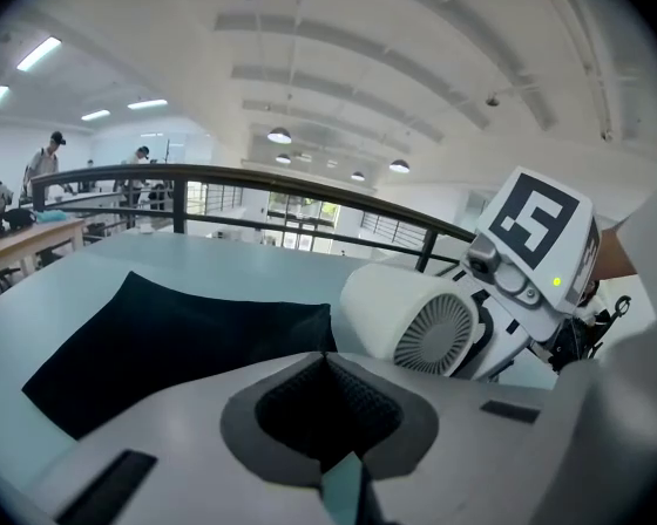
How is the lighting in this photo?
Bright and even
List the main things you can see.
Black cloth, table, gripper jaws, white device with a round vent, black-and-white square marker, railing, ceiling lights, people
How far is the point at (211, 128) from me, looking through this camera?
From where the picture was taken, the point at (211, 128) is about 10.4 ft away.
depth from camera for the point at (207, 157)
In camera coordinates, the point at (207, 157) has a depth of 13.5 ft.
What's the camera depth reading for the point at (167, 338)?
From the lens, the point at (167, 338) is about 0.5 ft away.
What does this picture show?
A gripper's view of a pale blue-green tabletop with a black cloth on it, next to white robotic equipment, in a large white room with a dark railing and people in the background.
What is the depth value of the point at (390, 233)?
The camera sees the point at (390, 233) at a depth of 20.8 ft.
